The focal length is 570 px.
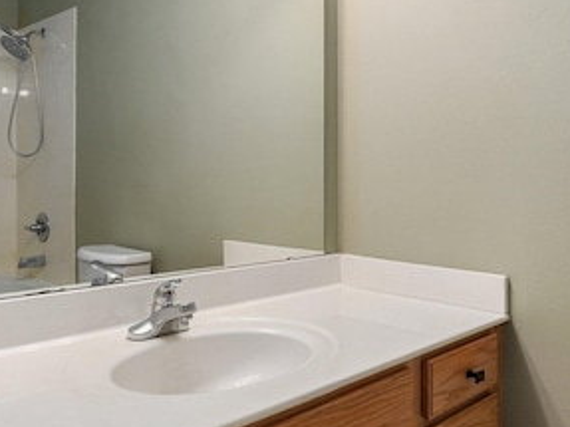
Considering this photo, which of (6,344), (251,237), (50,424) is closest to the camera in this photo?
(50,424)

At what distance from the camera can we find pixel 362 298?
1.67 metres

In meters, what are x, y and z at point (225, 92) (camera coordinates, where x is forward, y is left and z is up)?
(1.63, 0.17, 0.35)

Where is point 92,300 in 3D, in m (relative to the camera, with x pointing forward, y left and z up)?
(1.28, 0.43, -0.19)

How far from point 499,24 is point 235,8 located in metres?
0.74

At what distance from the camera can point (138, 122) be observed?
56.4 inches

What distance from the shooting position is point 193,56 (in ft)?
5.09

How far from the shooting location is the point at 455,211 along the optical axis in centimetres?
157

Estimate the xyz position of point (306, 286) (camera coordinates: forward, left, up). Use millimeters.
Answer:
(1750, -63, -215)

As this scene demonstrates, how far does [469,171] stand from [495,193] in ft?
0.29

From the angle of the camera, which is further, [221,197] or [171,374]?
[221,197]

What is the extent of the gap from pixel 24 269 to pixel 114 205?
252mm

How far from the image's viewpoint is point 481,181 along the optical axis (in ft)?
4.96

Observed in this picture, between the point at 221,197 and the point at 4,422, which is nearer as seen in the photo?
the point at 4,422

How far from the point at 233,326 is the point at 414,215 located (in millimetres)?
619

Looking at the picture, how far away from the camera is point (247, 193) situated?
5.56 ft

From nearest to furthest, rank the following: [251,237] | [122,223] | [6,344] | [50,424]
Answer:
[50,424] < [6,344] < [122,223] < [251,237]

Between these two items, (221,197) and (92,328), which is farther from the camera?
(221,197)

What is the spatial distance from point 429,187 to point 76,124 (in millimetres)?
951

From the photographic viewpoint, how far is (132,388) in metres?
1.18

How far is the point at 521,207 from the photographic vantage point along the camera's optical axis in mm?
1452

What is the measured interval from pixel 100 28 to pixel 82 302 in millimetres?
643

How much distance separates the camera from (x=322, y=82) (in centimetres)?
180
